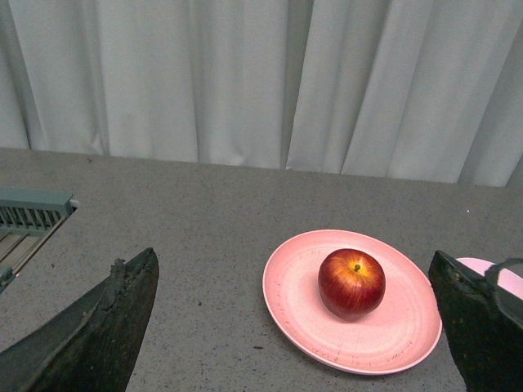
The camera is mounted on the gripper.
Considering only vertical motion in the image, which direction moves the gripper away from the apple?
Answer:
up
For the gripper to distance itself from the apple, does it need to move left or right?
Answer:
left
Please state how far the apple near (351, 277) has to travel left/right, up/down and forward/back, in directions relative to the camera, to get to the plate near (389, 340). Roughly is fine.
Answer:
48 mm right / 79 mm down / 11 mm forward
